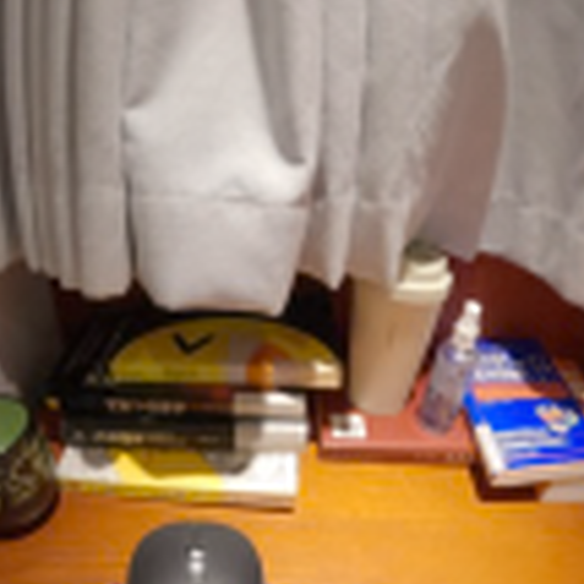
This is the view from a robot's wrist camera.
how far is it the spot at <166, 95> to the spot at <150, 313>
Measure in cm. Answer in JSON.
Answer:
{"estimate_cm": 29.0}
distance from camera to the spot at <155, 144>, in cm? Answer in JSON.
Answer:
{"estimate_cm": 26.8}
I'm trying to figure out if the spot at <461, 439> or the spot at <84, 559> is closer to the camera. Which? Answer in JSON.
Answer:
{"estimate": "spot at <84, 559>"}
distance camera the spot at <166, 95>
Measure in cm. Answer in JSON.
Answer:
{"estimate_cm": 26.8}
